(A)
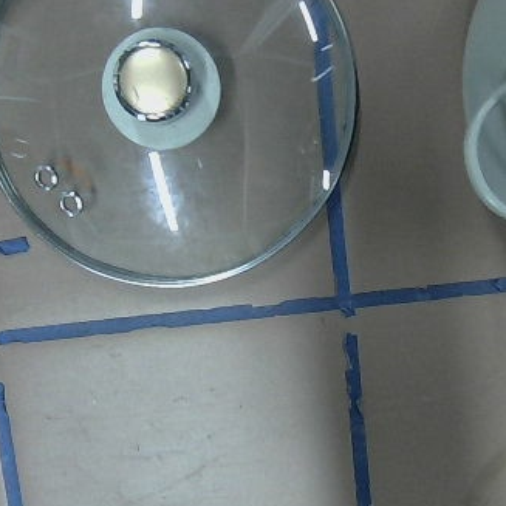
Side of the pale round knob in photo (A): left.
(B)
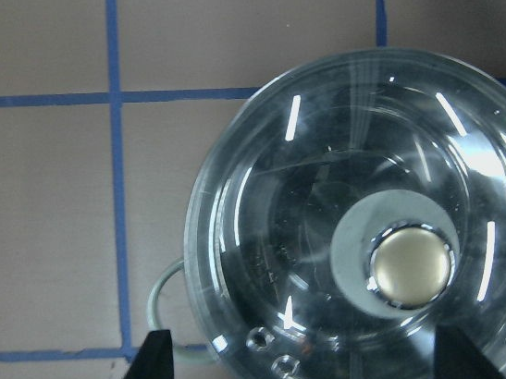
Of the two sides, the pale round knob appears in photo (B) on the right.
